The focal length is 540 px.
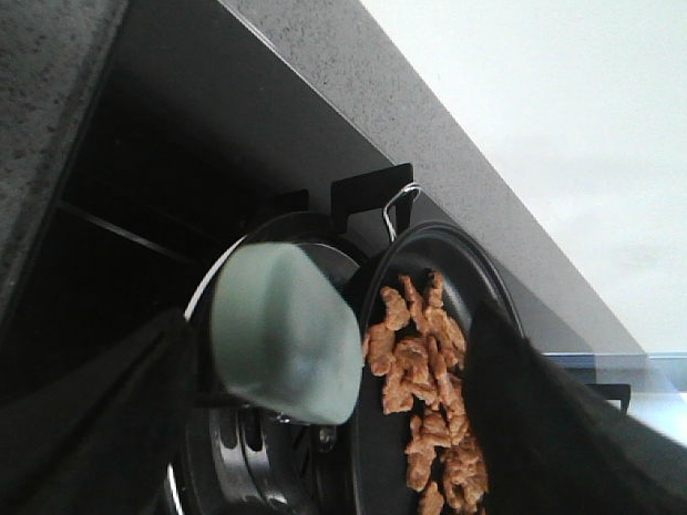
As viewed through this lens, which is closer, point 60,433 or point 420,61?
point 60,433

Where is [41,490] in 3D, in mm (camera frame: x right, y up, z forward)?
(-34, -26, 64)

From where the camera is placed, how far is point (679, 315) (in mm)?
901

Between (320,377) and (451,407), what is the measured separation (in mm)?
140

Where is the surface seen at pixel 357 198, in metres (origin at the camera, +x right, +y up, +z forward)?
(0.007, 0.030, 0.278)

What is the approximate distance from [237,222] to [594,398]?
199 millimetres

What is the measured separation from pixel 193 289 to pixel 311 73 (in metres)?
0.160

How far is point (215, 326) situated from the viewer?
0.098 m

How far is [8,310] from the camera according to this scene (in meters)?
0.174

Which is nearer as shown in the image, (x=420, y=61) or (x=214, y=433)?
(x=214, y=433)

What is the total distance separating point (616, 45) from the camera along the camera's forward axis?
0.378 metres

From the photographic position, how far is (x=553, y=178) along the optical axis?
1.830 ft

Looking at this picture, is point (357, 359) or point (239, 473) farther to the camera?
point (239, 473)

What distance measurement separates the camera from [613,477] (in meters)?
0.070

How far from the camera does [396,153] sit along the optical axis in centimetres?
39.5

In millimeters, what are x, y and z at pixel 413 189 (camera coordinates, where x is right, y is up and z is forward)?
(34, 33, 263)

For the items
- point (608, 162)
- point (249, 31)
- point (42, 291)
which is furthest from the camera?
point (608, 162)

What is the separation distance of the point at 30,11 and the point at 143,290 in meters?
0.107

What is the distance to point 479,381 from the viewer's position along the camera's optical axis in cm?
11.3

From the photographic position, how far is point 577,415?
0.260 feet

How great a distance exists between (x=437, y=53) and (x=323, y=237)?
0.212 metres

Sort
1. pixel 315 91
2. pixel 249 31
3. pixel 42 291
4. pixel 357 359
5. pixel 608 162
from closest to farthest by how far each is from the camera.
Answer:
1. pixel 357 359
2. pixel 42 291
3. pixel 249 31
4. pixel 315 91
5. pixel 608 162

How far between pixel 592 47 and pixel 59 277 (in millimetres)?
371
